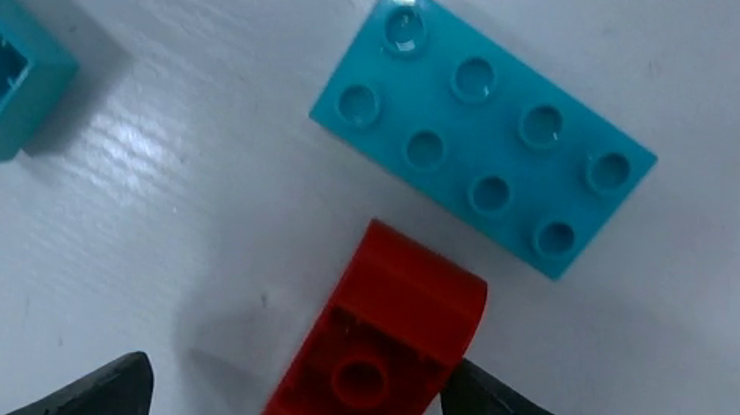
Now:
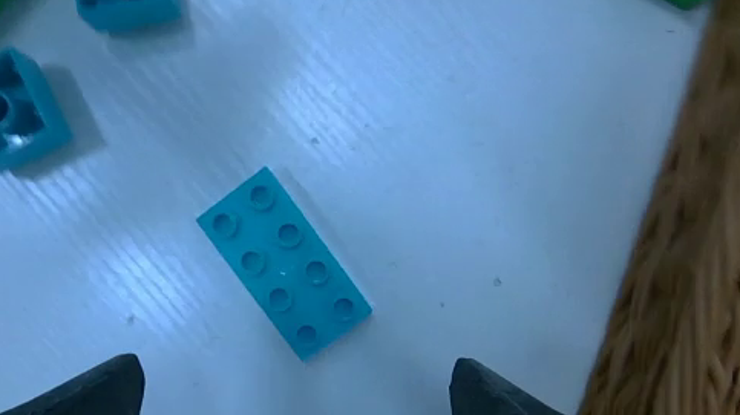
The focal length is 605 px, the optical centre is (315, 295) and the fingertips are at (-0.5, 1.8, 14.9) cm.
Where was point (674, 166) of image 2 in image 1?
out of view
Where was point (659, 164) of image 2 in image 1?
out of view
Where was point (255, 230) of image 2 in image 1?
[413, 94]
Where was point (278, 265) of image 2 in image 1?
[471, 140]
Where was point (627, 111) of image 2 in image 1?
out of view
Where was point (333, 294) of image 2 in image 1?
[584, 155]
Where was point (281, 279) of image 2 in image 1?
[484, 161]
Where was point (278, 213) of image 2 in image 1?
[443, 49]
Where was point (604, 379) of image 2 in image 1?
out of view
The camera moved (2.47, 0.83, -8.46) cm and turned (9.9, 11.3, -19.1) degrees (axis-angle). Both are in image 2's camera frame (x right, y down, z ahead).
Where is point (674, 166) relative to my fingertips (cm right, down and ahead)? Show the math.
Same point in image 1: out of view, so can't triangulate
Depth by eye: about 21.3 cm
Right of the camera: about 12.8 cm
Down from the camera: about -4.6 cm
Offset = (right, down, depth) - fingertips = (12.8, -4.6, 21.3) - (-0.5, 1.8, 14.9) = (13.3, -6.4, 6.4) cm
Between the fingers? no
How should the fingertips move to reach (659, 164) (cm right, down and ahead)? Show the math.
Same point in image 1: out of view, so can't triangulate
Depth by eye: about 22.3 cm
Right of the camera = (x - centre x) * depth / focal length = (659 - 315) * 22.3 / 605 = 12.7 cm
Down from the camera = (y - centre y) * depth / focal length = (164 - 295) * 22.3 / 605 = -4.8 cm
Offset = (right, down, depth) - fingertips = (12.7, -4.8, 22.3) - (-0.5, 1.8, 14.9) = (13.2, -6.6, 7.4) cm
Between the fingers? no
